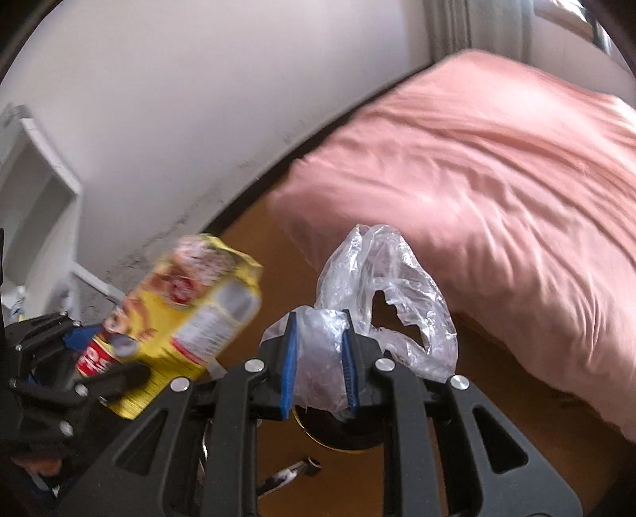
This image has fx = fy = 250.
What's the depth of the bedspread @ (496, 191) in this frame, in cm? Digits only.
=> 36.2
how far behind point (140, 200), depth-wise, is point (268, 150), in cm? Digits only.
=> 35.4
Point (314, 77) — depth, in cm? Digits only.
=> 101.1
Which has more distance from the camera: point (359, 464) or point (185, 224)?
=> point (185, 224)
